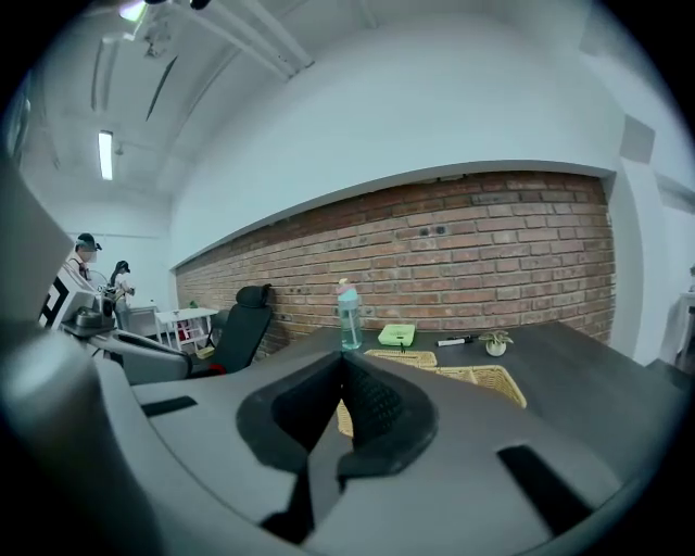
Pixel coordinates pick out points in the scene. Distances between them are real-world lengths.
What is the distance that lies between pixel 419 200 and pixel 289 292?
2.993ft

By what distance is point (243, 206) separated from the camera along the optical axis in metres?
1.034

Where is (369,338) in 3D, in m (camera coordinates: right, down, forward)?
(0.106, 0.291, 0.698)

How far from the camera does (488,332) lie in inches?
20.79

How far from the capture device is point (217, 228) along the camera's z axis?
1.235 metres

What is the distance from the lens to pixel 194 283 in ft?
6.342

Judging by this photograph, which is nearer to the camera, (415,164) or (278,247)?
(415,164)

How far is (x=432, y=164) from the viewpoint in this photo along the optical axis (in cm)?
52.3

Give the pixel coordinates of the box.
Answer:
(490, 378)

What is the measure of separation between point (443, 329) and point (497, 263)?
0.371 m

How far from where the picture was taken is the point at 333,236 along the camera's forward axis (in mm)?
876

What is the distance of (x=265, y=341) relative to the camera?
3.846 ft

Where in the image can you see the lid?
[404,357]

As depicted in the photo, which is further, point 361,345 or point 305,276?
point 305,276

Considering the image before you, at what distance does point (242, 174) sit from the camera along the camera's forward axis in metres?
1.050

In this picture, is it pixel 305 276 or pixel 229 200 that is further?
pixel 229 200

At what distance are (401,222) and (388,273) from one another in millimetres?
246

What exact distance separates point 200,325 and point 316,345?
5.221 ft

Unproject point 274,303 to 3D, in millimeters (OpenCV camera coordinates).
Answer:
(-509, 217, 1102)
